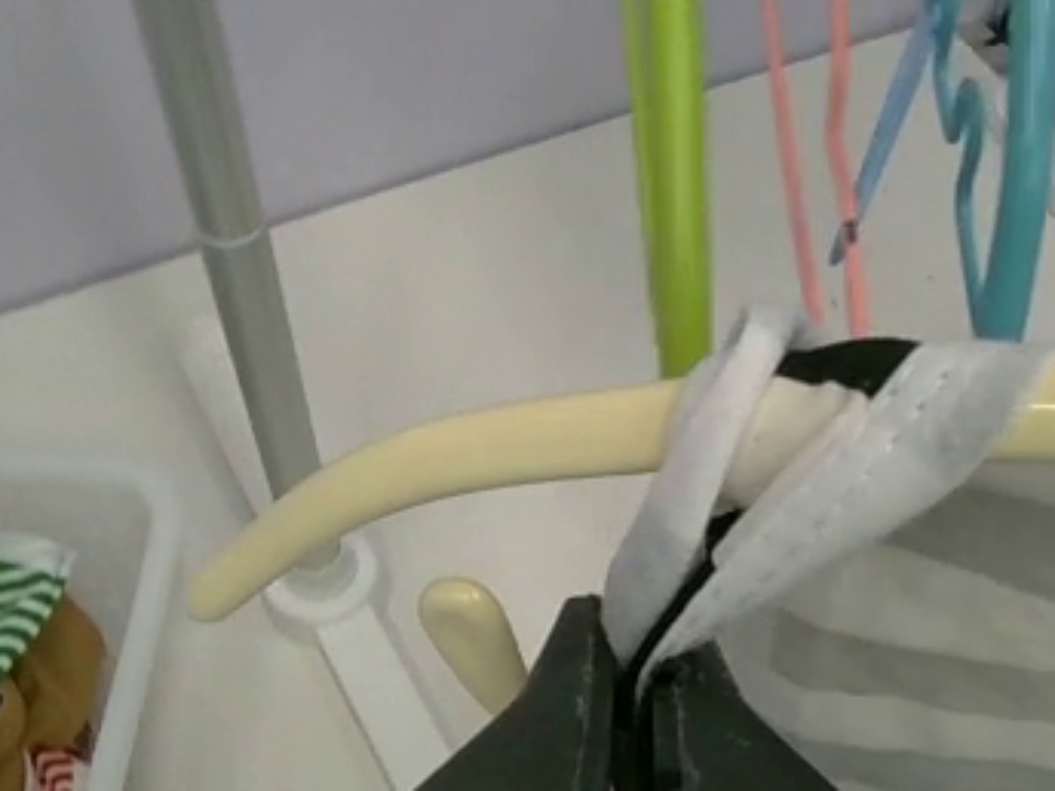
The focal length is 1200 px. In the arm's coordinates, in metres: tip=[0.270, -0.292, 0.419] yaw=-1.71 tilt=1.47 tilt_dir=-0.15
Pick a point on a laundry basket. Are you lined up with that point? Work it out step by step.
Laundry basket: pixel (111, 513)
Where the gripper would land if it went straight down: (642, 641)
Offset right in the picture ≈ -0.216 m
Offset up in the picture ≈ 0.217 m
Picture right, in the arm's axes = (cos(yaw), sin(yaw)) = (cos(-1.71), sin(-1.71)) = (-0.139, -0.990)
Picture up, in the arm's axes = (-sin(yaw), cos(yaw)) = (0.990, -0.139)
Move = offset right × picture right + offset up × picture up = -0.216 × (-0.139, -0.990) + 0.217 × (0.990, -0.139) = (0.245, 0.184) m
Target = tip + move = (0.270, -0.292) + (0.245, 0.184) = (0.515, -0.108) m
Length of the move = √(0.245² + 0.184²) = 0.306 m
Lined up (within 0.02 m)? 0.306 ≥ 0.02, so no
